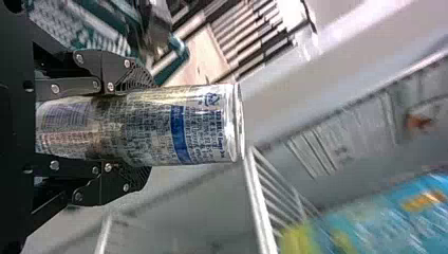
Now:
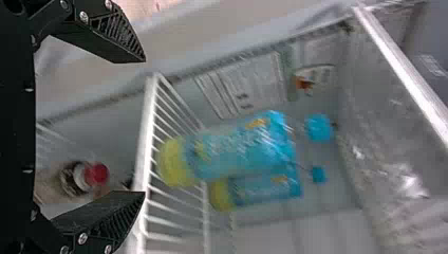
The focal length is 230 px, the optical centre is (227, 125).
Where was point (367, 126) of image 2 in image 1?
out of view
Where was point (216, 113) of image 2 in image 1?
[309, 175]
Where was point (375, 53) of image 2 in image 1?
out of view
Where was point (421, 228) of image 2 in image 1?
out of view
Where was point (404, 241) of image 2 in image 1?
out of view
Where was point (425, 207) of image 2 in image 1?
out of view
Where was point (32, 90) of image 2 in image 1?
on the gripper
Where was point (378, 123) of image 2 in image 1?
out of view
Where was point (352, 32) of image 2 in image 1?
out of view
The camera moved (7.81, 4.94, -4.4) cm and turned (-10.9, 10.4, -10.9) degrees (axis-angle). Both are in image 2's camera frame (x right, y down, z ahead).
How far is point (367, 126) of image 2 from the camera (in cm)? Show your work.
Match in image 1: out of view, so can't triangulate
Estimated depth ≈ 34.0 cm
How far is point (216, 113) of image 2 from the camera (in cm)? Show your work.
Match in image 1: (309, 175)
Lens distortion: small
Corrected for the turn = (309, 175) rotated by (10.9, -10.4, 10.9) degrees = (257, 139)
Shift in x = 257 - 216 = 41 px
Pixels from centre = 257 - 227 = 30 px
Depth = (focal length · move right - pixels from centre · move ahead) / shift = (230 · 7.81 - 30 · (-4.4)) / 41 = (1796.3 - (-132)) / 41 = 1928.3 / 41 = 47.0 cm
